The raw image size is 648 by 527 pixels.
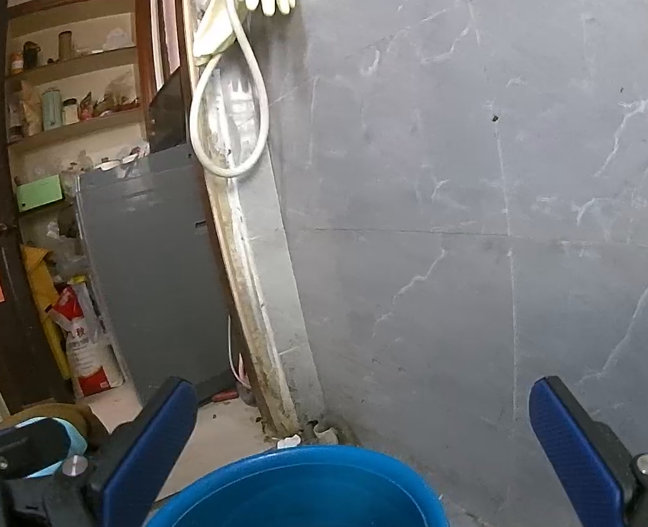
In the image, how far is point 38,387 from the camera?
1.250 metres

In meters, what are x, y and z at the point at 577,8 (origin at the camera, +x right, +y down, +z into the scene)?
(0.244, -0.259, 0.261)

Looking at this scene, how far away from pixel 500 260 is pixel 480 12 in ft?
1.007

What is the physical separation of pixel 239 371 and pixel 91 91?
5.595 ft

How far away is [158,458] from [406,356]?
615 mm

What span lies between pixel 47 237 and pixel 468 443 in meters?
1.771

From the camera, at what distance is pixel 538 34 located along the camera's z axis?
31.0 cm

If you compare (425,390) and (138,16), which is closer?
(425,390)

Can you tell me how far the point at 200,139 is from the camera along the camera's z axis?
2.428 ft

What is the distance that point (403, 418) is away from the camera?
0.725 metres

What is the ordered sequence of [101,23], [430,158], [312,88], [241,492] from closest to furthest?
[241,492] < [430,158] < [312,88] < [101,23]

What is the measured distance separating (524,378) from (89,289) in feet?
5.573

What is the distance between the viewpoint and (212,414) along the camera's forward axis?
1.198 metres

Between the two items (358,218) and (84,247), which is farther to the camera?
(84,247)

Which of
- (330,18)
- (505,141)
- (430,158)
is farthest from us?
(330,18)

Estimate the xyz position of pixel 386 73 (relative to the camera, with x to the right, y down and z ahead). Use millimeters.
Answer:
(87, -278, 513)

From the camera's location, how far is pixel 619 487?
5.2cm

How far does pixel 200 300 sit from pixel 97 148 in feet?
4.058

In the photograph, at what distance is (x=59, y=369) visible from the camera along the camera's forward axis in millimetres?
1335

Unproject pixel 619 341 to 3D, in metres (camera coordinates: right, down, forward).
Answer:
(0.319, 0.084, 0.325)

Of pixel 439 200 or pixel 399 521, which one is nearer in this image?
pixel 399 521

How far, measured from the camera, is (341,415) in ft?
3.188

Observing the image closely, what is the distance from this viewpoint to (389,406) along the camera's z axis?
0.759 m
